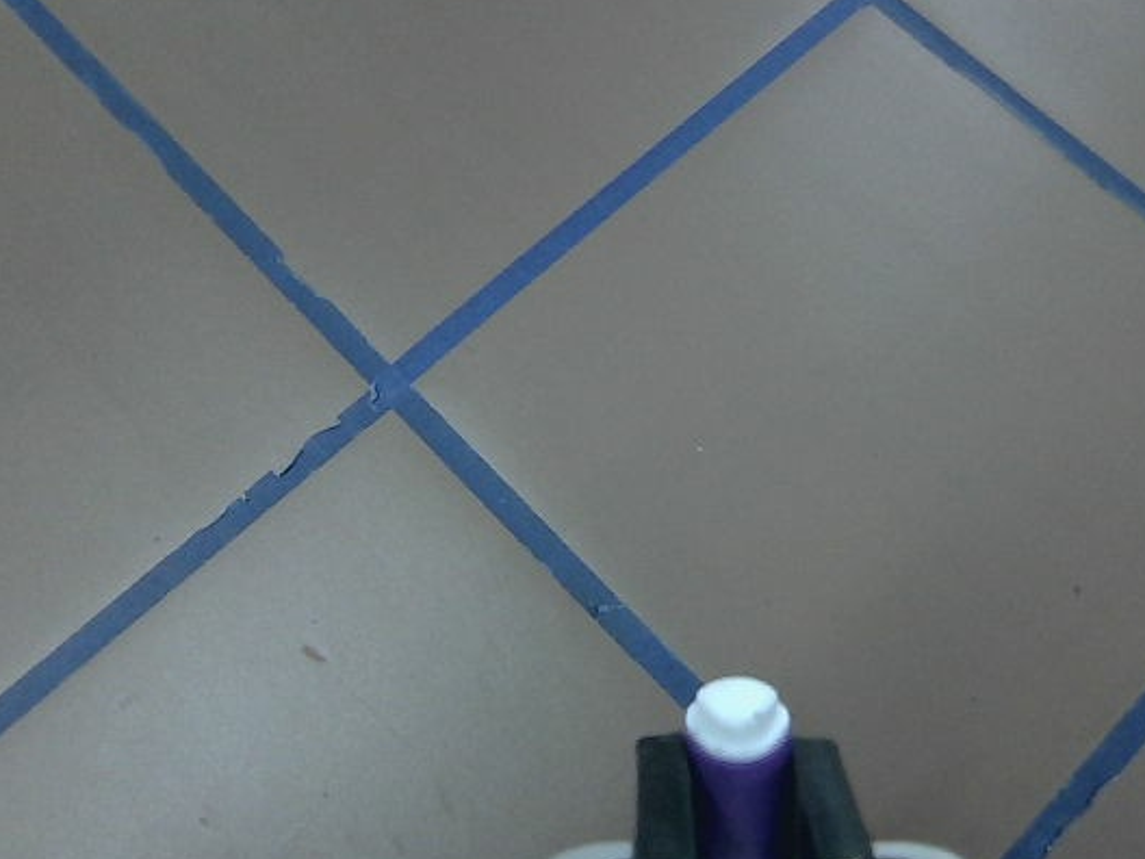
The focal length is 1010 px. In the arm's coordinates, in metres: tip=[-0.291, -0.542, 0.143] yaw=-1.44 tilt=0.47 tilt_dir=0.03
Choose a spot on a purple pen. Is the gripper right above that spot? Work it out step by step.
Purple pen: at (738, 823)
Where the gripper would land: (736, 800)
Offset right in the picture ≈ -0.001 m
Offset up in the picture ≈ -0.003 m
Picture right, in the arm's axes = (cos(yaw), sin(yaw)) = (cos(-1.44), sin(-1.44)) = (0.130, -0.991)
Picture up, in the arm's axes = (-sin(yaw), cos(yaw)) = (0.991, 0.130)
Move = offset right × picture right + offset up × picture up = -0.001 × (0.130, -0.991) + (-0.003) × (0.991, 0.130) = (-0.003, 0.001) m
Goal = tip + move = (-0.291, -0.542) + (-0.003, 0.001) = (-0.294, -0.541) m
Distance to move = √((-0.003)² + 0.001²) = 0.003 m
Lined up (within 0.02 m)? 0.003 < 0.02, so yes
